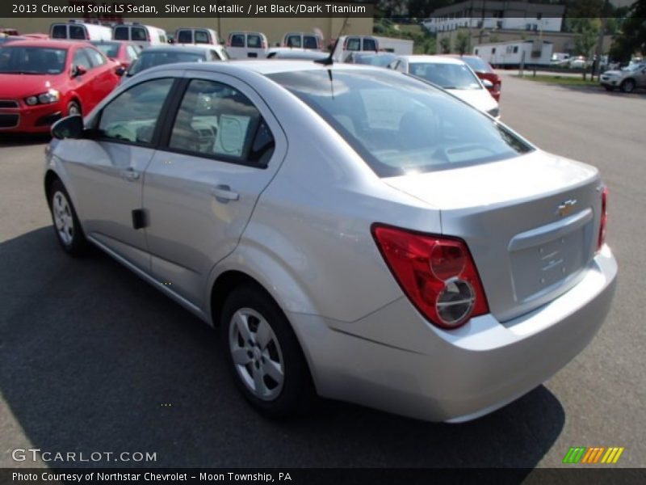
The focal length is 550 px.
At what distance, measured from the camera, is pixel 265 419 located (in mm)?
2732

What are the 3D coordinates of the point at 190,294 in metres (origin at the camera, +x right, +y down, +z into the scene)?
(-0.76, 0.30, 3.17)

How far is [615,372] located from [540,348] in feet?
4.26

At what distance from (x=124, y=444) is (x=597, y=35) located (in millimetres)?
73970

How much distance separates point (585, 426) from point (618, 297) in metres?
1.80

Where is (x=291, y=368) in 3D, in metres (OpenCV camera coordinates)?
(-0.14, 0.57, 2.47)

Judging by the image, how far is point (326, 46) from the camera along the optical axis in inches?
1470

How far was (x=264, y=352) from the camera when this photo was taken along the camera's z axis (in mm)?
2660

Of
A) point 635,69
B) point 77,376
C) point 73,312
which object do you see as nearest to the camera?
point 77,376

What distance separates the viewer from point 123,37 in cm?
2338

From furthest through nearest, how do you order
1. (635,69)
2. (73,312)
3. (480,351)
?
1. (635,69)
2. (73,312)
3. (480,351)

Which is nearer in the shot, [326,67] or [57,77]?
[326,67]

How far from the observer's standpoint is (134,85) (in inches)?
149

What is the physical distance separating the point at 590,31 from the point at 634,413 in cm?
7444

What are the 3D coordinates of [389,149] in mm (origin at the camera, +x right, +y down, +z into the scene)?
(312, -437, 2572)

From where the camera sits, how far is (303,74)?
3041 mm

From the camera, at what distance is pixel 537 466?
2.46 meters

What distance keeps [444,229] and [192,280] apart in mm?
1639

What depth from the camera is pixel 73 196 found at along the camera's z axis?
4324mm

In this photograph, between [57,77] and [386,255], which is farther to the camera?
[57,77]

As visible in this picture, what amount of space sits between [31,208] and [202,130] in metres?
3.93

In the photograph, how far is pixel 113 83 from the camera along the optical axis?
1209cm

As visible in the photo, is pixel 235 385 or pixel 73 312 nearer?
pixel 235 385
